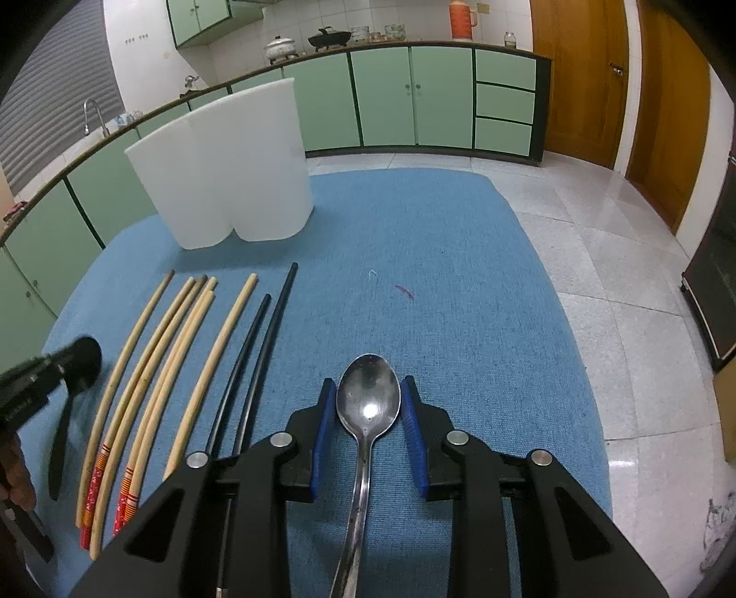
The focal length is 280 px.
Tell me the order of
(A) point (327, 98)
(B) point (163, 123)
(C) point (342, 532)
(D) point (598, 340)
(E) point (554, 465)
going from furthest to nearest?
(A) point (327, 98), (B) point (163, 123), (D) point (598, 340), (C) point (342, 532), (E) point (554, 465)

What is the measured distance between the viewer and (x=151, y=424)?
12.0cm

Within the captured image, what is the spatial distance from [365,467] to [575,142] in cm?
266.4

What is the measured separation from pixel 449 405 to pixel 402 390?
0.02 meters

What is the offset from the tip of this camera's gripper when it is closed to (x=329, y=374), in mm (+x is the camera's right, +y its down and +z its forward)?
(-20, -7, 8)

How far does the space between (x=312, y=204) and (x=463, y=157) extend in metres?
1.71

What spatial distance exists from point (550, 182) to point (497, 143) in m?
0.42

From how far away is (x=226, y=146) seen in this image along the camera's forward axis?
14.4cm

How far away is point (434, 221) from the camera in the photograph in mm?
210

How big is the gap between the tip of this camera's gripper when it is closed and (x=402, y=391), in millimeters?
18

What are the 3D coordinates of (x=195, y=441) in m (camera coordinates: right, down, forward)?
(-0.091, 0.067, 0.117)

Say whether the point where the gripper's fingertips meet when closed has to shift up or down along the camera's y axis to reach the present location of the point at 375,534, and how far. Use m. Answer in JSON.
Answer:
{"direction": "down", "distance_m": 0.050}

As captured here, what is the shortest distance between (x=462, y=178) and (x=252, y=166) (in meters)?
0.21

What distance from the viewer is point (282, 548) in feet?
0.14

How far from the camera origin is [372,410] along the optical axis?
11.7 centimetres

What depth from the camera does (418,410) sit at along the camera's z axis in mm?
96

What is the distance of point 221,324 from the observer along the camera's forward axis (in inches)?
6.59

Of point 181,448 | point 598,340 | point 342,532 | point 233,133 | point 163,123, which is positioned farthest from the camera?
point 163,123

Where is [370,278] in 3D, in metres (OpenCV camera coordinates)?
(0.001, -0.022, 0.176)

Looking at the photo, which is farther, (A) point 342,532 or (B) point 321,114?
(B) point 321,114

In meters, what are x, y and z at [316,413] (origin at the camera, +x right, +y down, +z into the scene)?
(-0.018, 0.034, 0.092)

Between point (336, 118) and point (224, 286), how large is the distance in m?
1.85

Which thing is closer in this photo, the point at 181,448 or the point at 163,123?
the point at 181,448

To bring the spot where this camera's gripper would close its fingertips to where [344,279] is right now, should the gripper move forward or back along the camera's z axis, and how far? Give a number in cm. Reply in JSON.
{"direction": "forward", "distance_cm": 5.0}

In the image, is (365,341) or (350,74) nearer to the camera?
(365,341)

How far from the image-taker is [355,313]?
0.524 ft

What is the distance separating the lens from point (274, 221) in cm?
20.2
